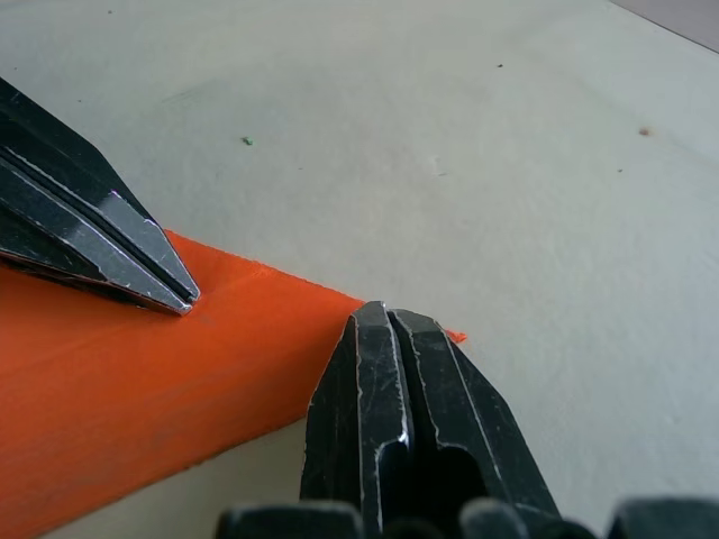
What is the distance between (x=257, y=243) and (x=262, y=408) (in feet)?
0.135

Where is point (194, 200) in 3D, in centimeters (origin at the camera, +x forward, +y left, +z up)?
(12.2, 4.6, 1.9)

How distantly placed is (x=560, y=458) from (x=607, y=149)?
0.092m

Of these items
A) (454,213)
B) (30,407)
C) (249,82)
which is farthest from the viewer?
(249,82)

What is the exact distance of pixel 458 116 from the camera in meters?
0.139

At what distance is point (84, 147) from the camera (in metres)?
0.099

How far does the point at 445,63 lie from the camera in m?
0.153

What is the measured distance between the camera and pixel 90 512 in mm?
83

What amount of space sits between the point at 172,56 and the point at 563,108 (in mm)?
139

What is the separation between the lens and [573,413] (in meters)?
0.089

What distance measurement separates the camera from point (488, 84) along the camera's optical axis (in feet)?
0.478

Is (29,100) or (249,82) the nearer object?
(29,100)

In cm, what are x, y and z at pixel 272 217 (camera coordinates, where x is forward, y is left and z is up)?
(11.8, 2.3, 1.3)

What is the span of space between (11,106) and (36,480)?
0.250 ft

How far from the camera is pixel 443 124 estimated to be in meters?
0.137

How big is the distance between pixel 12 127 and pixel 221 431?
76 millimetres

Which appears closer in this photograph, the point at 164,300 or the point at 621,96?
the point at 164,300

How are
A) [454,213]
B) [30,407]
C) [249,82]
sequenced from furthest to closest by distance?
[249,82], [454,213], [30,407]

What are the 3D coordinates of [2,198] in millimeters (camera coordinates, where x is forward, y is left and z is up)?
(84, 69, 13)

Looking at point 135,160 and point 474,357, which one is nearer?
point 474,357

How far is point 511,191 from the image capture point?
0.404 ft

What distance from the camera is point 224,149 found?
0.439ft

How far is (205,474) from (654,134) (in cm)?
15.4
